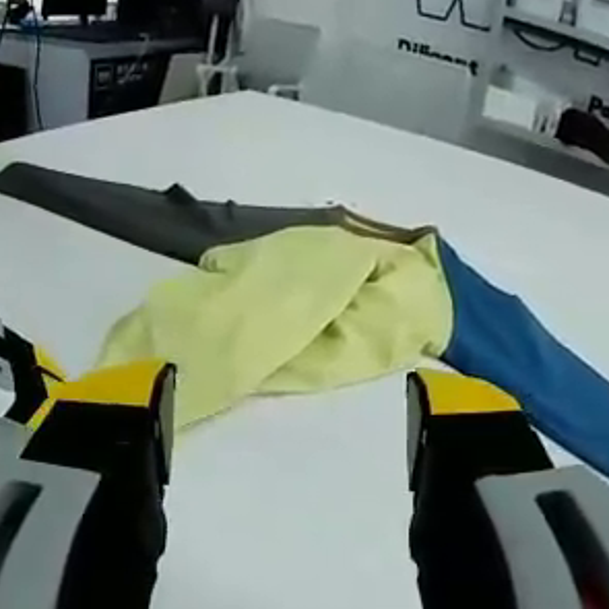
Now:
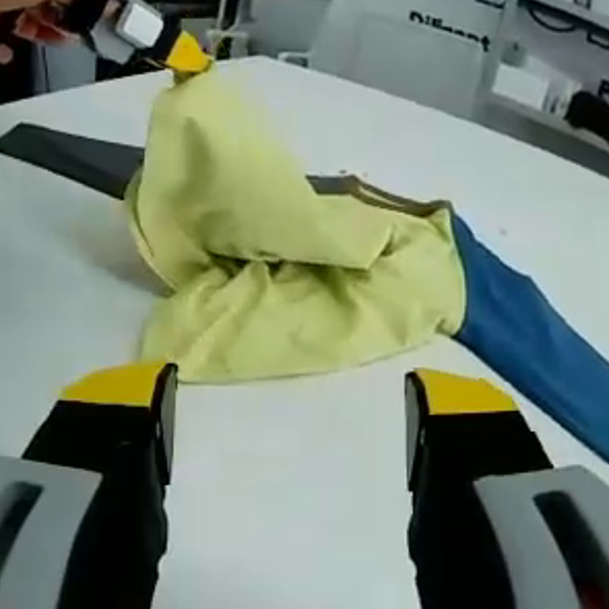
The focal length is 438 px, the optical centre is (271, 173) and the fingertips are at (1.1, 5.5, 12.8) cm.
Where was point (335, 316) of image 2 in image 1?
[319, 342]
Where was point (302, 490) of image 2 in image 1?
[291, 504]
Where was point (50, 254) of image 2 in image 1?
[44, 287]
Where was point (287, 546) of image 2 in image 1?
[280, 557]
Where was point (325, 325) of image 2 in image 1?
[309, 350]
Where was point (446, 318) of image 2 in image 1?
[432, 341]
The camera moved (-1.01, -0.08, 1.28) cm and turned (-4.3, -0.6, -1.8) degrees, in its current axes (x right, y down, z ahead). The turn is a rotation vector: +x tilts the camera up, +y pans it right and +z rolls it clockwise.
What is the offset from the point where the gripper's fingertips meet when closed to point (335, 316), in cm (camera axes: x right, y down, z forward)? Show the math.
In image 1: (319, 342)
Lens distortion: too large to triangulate
Depth ≈ 30.8 cm
Right of the camera ≈ 4.7 cm
Down from the camera ≈ 10.6 cm
From the fingertips = (right, down, depth) - fingertips = (4.7, 10.6, 30.8) - (1.1, 5.5, 12.8) = (3.6, 5.1, 18.0) cm
Between the fingers? no
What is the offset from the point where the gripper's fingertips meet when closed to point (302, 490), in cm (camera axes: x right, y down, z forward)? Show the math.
In image 1: (291, 504)
Lens distortion: too large to triangulate
Depth ≈ 18.6 cm
Right of the camera ≈ 1.6 cm
Down from the camera ≈ 16.7 cm
From the fingertips = (right, down, depth) - fingertips = (1.6, 16.7, 18.6) - (1.1, 5.5, 12.8) = (0.5, 11.2, 5.8) cm
Between the fingers? no
